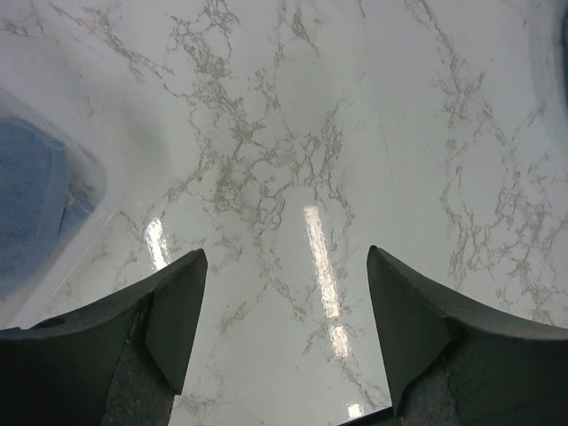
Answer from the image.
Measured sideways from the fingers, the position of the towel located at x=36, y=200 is 8.0 inches to the left.
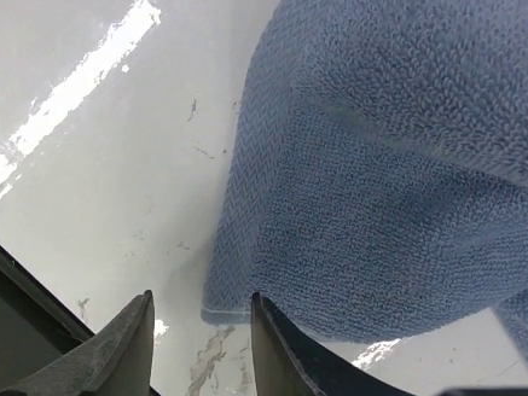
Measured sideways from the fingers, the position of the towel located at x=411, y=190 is 2.5 inches to the right.
